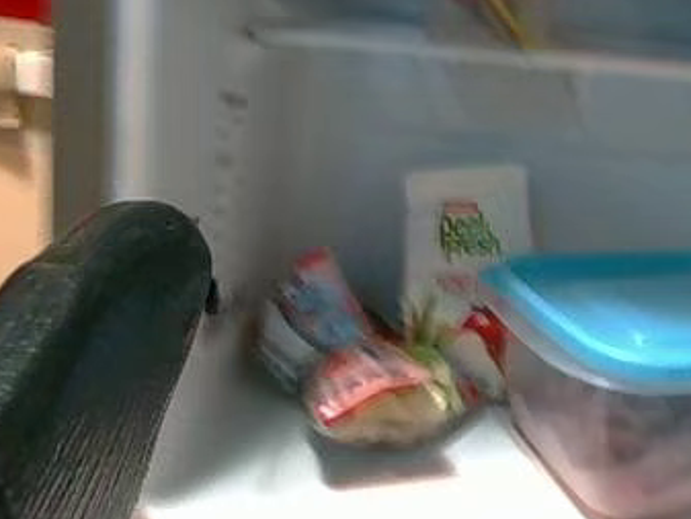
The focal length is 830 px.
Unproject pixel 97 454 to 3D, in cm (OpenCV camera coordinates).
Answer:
(-2.1, 1.6, 7.5)

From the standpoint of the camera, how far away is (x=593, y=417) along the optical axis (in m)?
0.323

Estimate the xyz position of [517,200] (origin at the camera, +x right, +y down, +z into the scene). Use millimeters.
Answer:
(89, -31, 424)

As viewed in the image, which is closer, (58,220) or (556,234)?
(58,220)

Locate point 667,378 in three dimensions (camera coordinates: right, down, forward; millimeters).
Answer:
(118, 43, 301)

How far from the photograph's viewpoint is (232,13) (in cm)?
35.1

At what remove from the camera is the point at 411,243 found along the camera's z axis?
427 mm

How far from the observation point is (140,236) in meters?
0.086

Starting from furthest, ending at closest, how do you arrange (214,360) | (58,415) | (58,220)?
(214,360), (58,220), (58,415)

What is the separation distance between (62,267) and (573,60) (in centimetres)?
30.8

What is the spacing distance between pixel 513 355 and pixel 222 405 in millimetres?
140

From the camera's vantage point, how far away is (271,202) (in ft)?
1.451

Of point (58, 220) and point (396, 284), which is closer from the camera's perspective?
point (58, 220)

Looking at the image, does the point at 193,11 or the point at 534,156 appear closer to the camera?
the point at 193,11

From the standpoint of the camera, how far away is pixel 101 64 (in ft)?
0.918

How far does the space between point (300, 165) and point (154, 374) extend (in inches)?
14.60

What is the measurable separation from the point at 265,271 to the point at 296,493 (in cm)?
12.6

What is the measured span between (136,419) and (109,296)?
0.015 m

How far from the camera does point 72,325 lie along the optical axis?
0.071 m

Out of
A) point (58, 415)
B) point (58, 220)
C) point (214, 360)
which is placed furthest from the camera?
point (214, 360)

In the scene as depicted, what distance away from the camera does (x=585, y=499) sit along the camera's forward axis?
34.6cm

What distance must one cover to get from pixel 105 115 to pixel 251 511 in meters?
0.169

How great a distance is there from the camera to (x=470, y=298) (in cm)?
42.0
